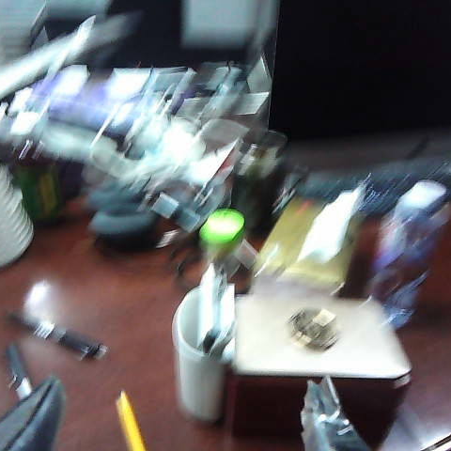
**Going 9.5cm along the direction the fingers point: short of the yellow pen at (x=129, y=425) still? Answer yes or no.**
Yes.

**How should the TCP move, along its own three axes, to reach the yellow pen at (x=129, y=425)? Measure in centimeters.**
8.2cm to the left, 29.1cm down, 18.2cm forward.

